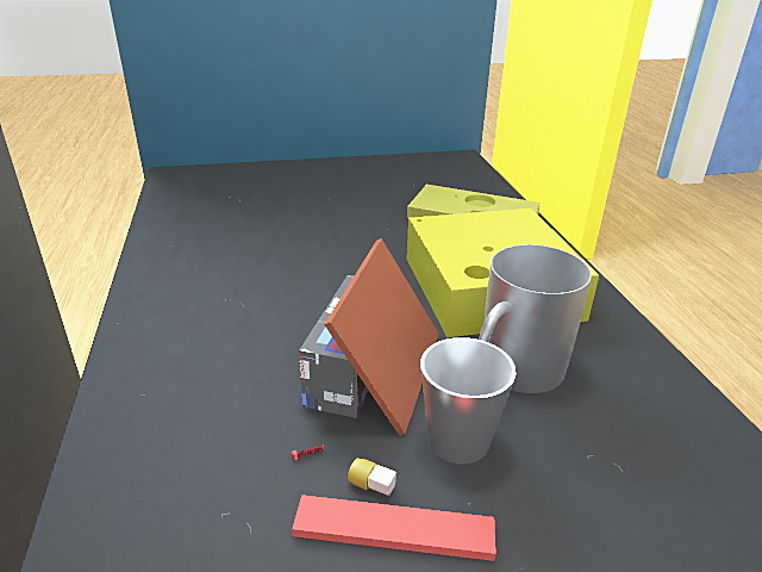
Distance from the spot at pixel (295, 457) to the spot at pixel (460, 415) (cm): 14
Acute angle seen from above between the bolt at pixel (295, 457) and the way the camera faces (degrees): 66
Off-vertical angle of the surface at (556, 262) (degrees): 0
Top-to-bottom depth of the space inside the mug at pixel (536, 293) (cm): 11
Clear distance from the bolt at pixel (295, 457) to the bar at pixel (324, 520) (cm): 4
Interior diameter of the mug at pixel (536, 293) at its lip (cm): 9
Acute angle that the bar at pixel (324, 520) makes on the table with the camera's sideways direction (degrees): 7
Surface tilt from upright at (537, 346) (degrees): 2
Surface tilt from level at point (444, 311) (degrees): 89
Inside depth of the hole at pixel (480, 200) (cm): 1
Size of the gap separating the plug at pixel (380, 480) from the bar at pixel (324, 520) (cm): 1
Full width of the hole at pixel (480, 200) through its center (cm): 5
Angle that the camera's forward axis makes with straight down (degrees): 58
